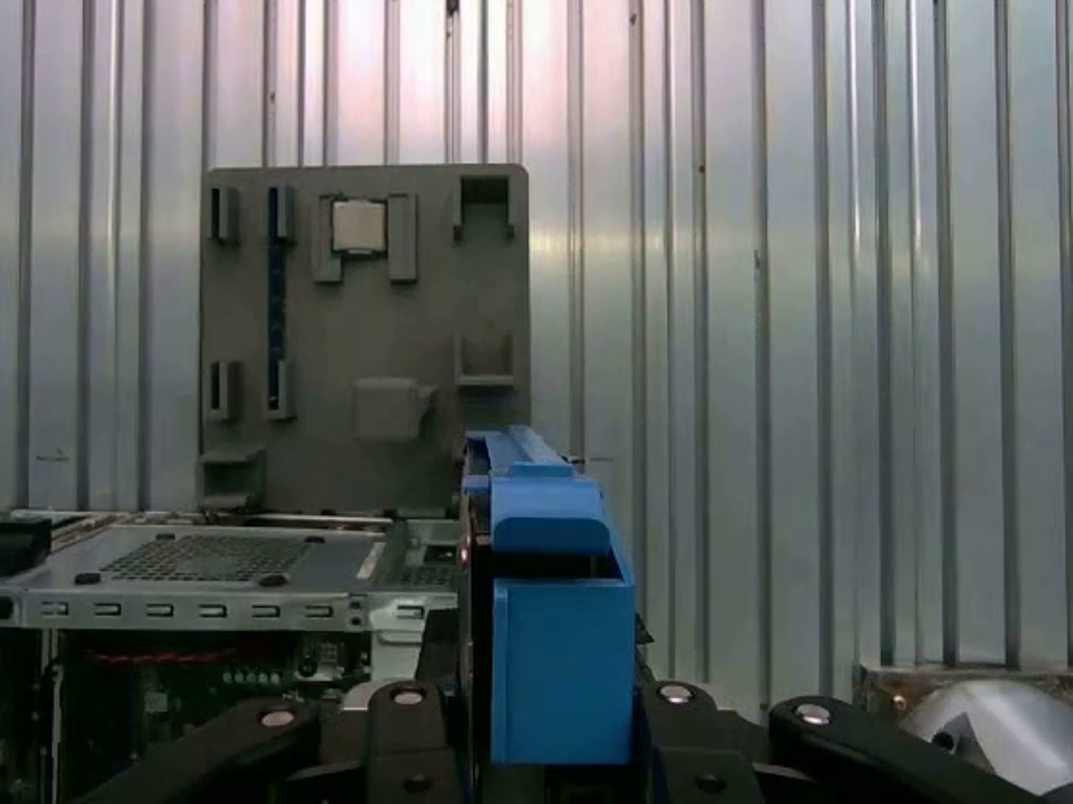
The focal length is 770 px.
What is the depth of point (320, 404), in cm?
48.4
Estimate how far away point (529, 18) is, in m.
0.50
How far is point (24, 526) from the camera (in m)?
0.35
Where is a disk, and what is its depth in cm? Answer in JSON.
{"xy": [547, 622], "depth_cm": 11.2}
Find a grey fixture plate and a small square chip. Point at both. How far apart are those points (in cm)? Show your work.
Grey fixture plate: pixel (368, 343), depth ≈ 48.4 cm
Small square chip: pixel (360, 226), depth ≈ 47.8 cm
Difference in the image plane ≈ 7.3 cm
Depth difference = 48.4 − 47.8 = 0.6 cm
Straight-line distance = √(difference in the image plane² + depth difference²) = √(7.3² + 0.6²) = 7.3 cm
